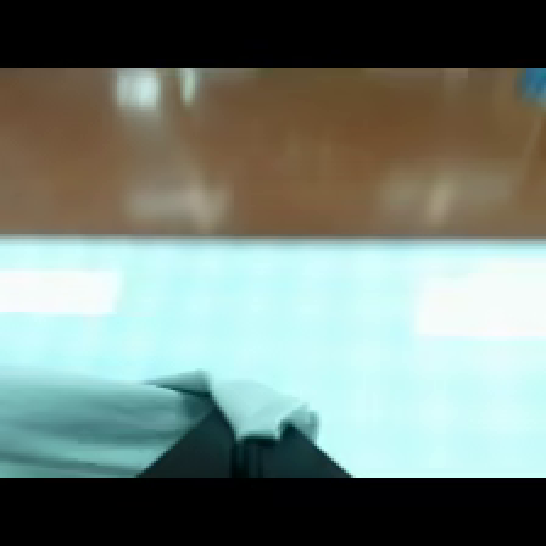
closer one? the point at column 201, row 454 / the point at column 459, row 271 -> the point at column 201, row 454
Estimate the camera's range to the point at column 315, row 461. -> 14.0 cm
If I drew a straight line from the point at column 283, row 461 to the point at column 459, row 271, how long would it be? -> 64.8 cm
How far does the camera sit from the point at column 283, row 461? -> 14.1 cm
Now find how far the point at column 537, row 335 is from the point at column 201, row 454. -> 63.7 cm
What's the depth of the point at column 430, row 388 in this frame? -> 65.0 cm
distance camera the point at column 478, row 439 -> 60.8 cm
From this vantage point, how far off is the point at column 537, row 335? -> 66.5 cm
